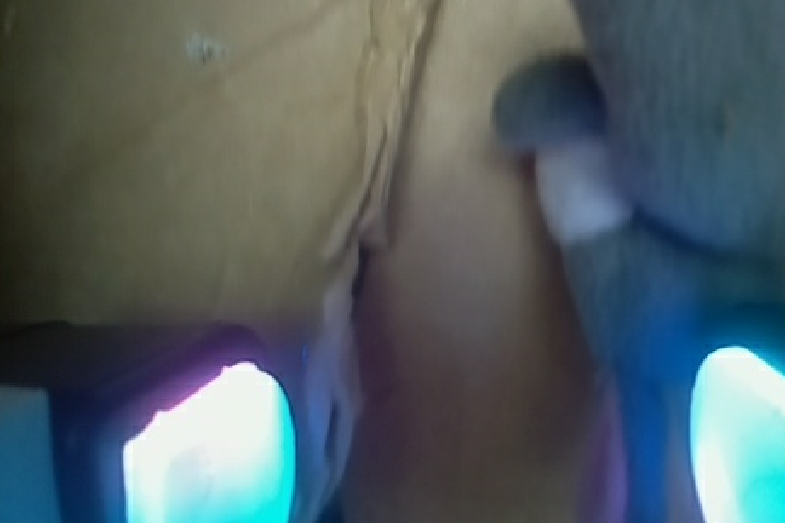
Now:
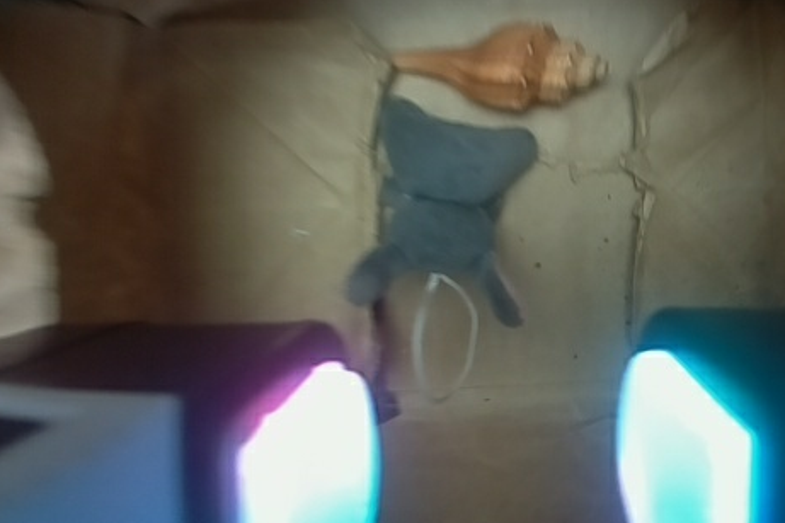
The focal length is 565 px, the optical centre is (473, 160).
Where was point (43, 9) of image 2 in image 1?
out of view
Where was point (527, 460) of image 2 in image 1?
out of view
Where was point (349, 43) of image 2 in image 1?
out of view
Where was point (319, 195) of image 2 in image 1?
out of view
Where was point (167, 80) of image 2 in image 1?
out of view
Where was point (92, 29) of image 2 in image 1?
out of view
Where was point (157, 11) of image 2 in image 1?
out of view
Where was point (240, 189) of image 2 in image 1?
out of view
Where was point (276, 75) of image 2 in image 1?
out of view
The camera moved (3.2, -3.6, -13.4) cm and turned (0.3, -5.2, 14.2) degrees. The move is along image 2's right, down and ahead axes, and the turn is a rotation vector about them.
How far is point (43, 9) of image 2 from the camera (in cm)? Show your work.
Same point in image 1: out of view, so can't triangulate
Estimated depth ≈ 15.5 cm
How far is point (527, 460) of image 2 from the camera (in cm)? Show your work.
Same point in image 1: out of view, so can't triangulate
Estimated depth ≈ 21.7 cm
